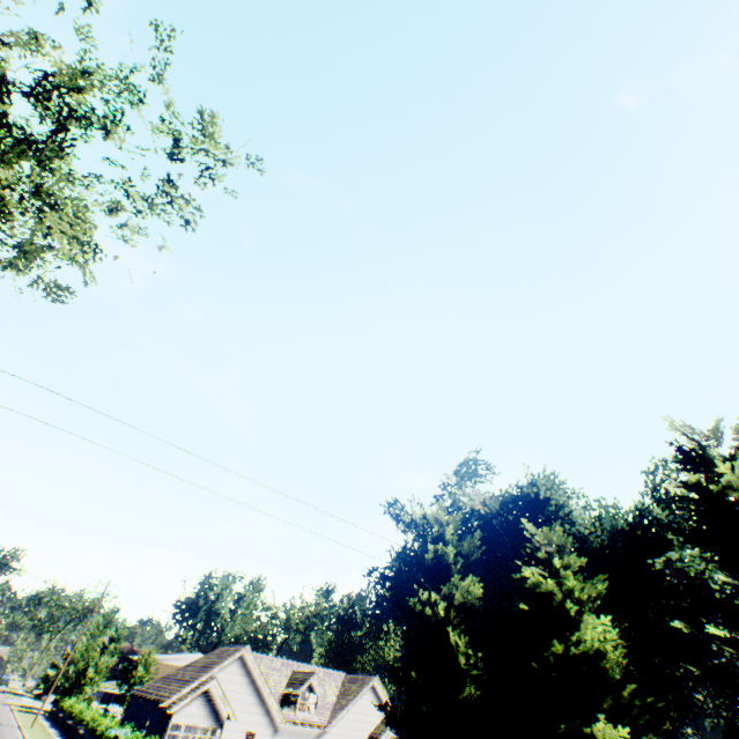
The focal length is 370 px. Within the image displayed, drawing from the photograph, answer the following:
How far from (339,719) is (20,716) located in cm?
3366

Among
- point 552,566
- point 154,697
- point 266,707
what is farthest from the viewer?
point 266,707

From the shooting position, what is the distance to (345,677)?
4099cm

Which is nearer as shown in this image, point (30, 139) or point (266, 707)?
point (30, 139)

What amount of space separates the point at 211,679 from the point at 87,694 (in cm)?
3016

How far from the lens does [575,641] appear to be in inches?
330

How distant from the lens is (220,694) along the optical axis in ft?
94.4

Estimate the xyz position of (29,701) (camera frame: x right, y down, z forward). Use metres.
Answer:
(-49.93, 48.87, 54.23)

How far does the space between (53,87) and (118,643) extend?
224 feet

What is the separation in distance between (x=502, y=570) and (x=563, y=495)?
13.2 ft

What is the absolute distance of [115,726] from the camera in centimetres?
2607

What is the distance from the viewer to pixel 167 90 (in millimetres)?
12054

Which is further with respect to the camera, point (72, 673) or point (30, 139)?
point (72, 673)

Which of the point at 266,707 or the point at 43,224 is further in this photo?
the point at 266,707

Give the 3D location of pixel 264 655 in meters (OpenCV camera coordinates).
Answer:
(-10.70, 29.19, 37.66)

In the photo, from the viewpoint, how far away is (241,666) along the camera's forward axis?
3186 cm

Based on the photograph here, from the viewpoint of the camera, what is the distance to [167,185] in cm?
1264

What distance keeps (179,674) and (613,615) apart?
36466 millimetres

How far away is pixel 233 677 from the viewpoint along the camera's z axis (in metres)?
31.2

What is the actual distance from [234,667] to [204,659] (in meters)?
4.54

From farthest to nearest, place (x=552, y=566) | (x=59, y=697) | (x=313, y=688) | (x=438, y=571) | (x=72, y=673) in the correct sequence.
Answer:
(x=72, y=673), (x=59, y=697), (x=313, y=688), (x=438, y=571), (x=552, y=566)

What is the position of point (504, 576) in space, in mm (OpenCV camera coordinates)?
(5201, 7955, 14168)

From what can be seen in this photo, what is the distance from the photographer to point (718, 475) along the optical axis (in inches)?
335
